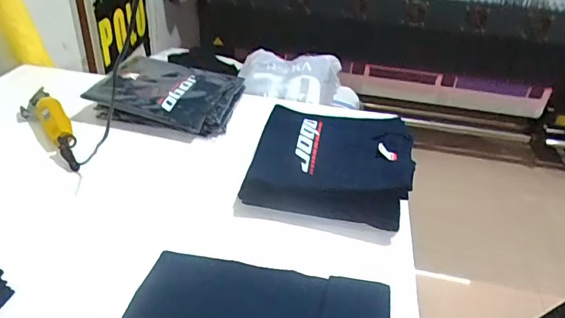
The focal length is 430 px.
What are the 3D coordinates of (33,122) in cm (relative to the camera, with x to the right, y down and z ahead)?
(-62.5, -9.1, 108.9)

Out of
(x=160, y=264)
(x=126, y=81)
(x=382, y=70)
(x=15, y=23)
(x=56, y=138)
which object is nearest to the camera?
(x=160, y=264)

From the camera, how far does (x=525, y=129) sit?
2.55m

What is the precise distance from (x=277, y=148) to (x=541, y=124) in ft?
7.25

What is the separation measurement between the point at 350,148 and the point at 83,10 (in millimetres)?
1471

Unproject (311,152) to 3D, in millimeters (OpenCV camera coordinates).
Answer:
(62, -14, 933)

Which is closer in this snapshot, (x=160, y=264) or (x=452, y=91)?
(x=160, y=264)

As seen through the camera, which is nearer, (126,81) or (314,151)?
(314,151)

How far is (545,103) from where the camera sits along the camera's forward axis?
243.5 centimetres

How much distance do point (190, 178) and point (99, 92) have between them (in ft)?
1.03

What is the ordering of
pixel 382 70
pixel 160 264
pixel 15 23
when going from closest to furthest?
pixel 160 264
pixel 15 23
pixel 382 70

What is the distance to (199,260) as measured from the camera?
2.521ft

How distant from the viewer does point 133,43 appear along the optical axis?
2.31 metres

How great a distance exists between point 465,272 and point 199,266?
7.669ft

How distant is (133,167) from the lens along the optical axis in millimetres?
1031

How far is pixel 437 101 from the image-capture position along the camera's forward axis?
267.8 cm

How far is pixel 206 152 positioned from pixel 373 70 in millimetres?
1710

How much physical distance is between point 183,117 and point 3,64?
74.3 cm

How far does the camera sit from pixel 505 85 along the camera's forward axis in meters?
2.40

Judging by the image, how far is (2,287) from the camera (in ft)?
2.21

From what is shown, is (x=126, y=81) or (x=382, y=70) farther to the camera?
(x=382, y=70)

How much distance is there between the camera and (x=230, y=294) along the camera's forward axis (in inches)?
28.09

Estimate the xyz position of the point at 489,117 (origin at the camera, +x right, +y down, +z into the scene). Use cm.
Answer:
(124.1, -24.9, 259.7)
